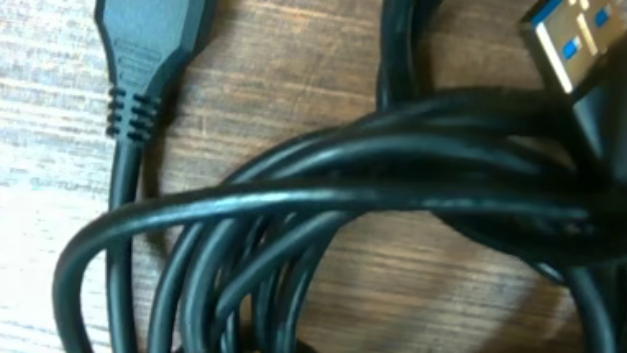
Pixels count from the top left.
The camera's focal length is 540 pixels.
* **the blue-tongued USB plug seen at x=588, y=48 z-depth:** 3.1 inches
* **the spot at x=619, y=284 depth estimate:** 4.1 inches
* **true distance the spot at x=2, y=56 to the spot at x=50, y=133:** 0.7 inches
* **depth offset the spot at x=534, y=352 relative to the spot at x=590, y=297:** 1.2 inches
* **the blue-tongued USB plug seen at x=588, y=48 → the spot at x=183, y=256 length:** 3.2 inches
